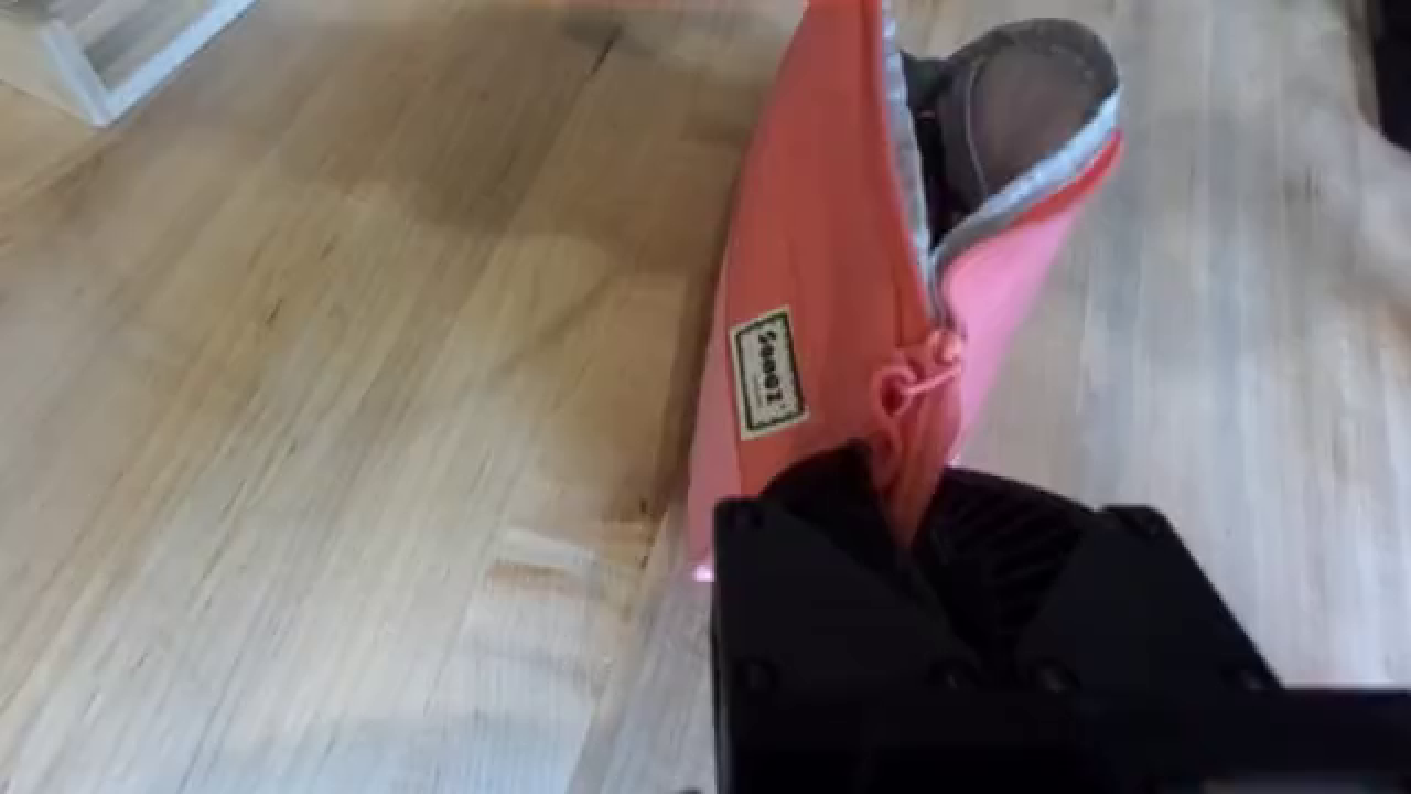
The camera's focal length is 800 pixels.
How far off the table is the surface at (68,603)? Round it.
0 cm.
